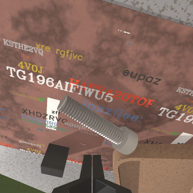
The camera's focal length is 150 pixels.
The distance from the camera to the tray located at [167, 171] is 25.5 cm.
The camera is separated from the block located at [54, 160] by 22.2 cm.
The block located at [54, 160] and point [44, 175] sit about 14.9 cm from each other.
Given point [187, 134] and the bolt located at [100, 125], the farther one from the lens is point [187, 134].
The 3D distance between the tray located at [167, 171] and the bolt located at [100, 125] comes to 17.3 cm.
